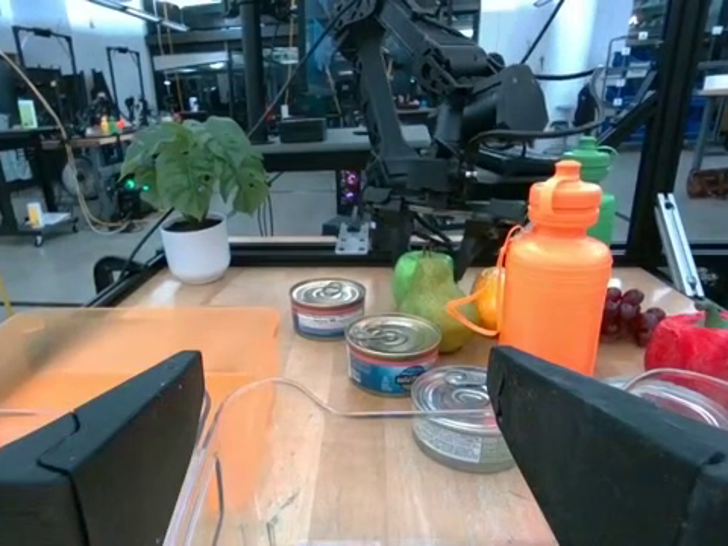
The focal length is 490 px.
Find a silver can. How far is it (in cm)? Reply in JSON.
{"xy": [458, 440], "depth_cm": 32.8}
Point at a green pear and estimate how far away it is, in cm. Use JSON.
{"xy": [433, 290], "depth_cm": 47.2}
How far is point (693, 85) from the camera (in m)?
0.62
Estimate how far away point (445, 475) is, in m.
0.33
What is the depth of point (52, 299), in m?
2.87
